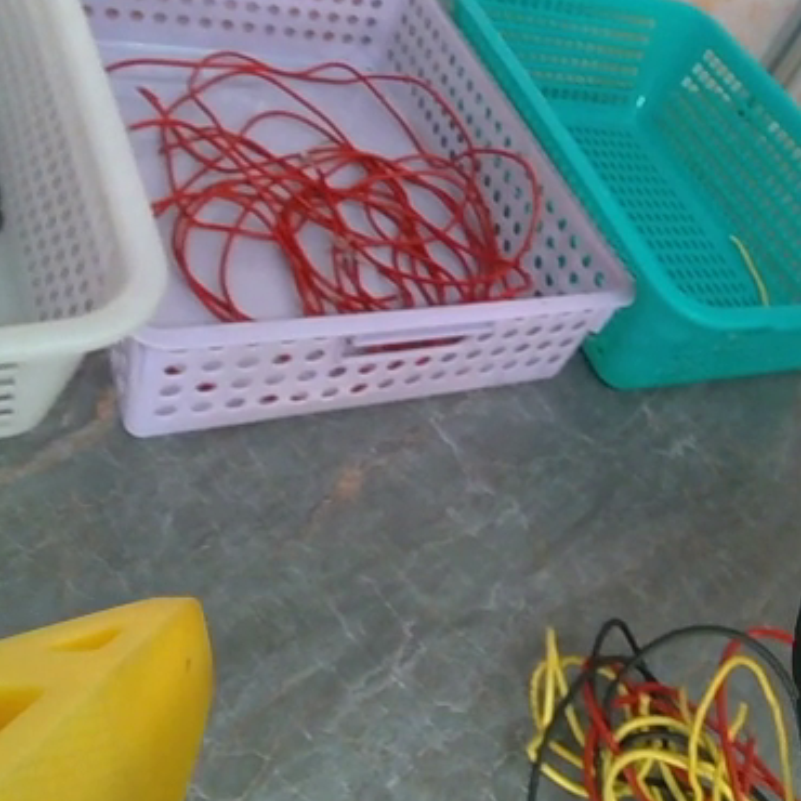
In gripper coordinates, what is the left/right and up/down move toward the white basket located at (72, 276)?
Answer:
left: 17.4 cm and down: 6.2 cm
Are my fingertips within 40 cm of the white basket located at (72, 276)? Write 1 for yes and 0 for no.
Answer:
1
